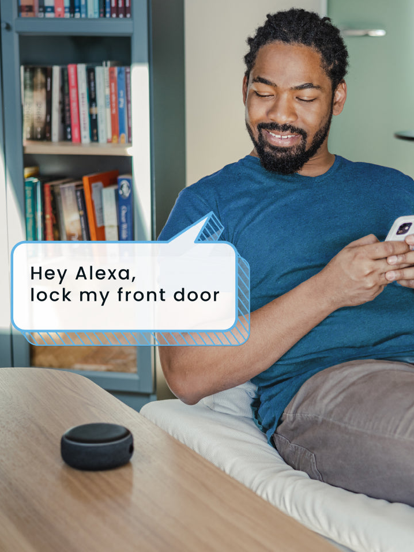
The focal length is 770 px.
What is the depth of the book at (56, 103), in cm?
244.7
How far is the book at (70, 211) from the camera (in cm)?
250.0
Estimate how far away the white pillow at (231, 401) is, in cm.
145.1
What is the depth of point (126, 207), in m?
2.46
